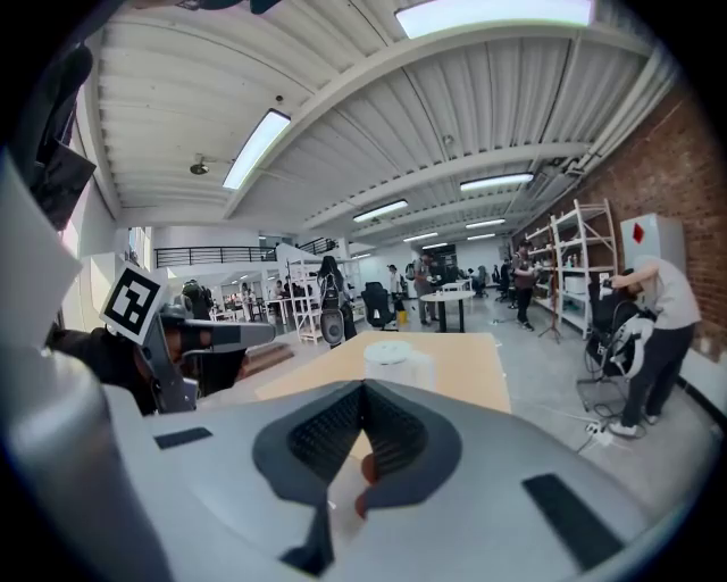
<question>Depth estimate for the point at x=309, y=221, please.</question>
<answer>152.8 in</answer>
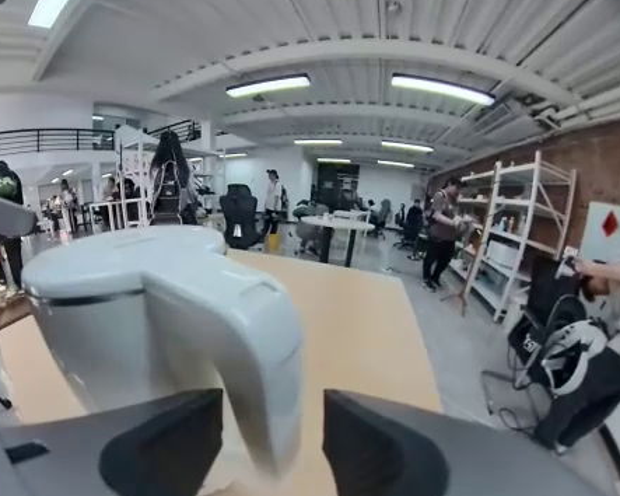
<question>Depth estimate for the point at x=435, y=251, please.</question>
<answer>116.9 in</answer>
